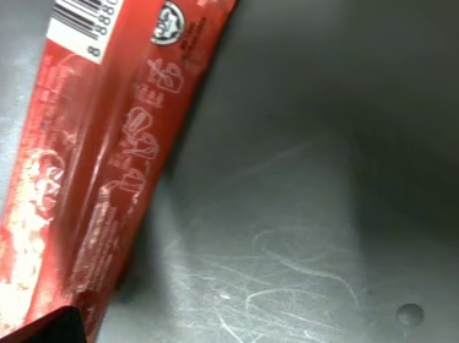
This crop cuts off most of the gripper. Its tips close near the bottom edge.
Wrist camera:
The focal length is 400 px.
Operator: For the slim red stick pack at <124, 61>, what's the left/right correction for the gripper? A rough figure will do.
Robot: left: 3 cm
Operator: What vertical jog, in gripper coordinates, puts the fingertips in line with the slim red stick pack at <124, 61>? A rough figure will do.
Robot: up: 6 cm
